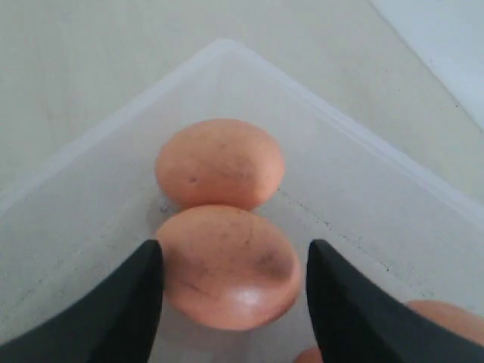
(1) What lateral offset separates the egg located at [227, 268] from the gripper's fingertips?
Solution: Left by 4 millimetres
